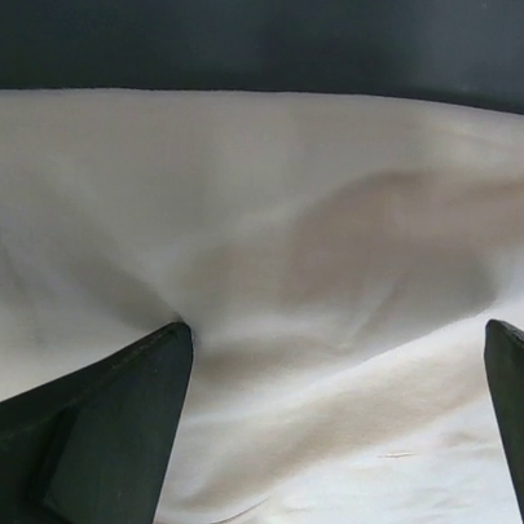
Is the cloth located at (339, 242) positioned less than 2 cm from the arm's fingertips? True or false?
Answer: False
